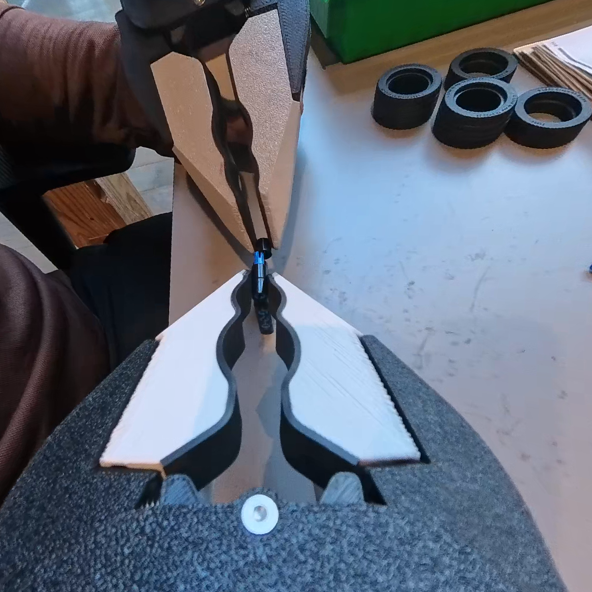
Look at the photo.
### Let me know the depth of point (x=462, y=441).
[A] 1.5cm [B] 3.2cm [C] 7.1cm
C

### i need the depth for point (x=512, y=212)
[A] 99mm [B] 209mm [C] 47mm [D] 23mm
B

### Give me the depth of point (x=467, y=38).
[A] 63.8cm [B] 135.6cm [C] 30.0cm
C

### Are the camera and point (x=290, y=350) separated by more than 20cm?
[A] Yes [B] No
B

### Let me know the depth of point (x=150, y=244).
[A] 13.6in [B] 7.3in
A

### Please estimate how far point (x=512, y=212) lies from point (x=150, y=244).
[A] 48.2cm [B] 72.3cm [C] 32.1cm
C

